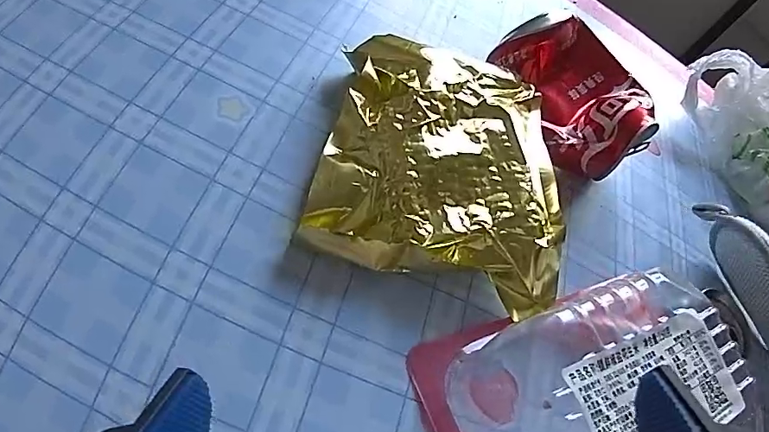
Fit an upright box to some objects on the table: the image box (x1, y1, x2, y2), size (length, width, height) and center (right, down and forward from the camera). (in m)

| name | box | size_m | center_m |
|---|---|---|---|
| gold foil wrapper | [298, 35, 564, 321] | [0.118, 0.108, 0.033] | [0.027, -0.023, 0.238] |

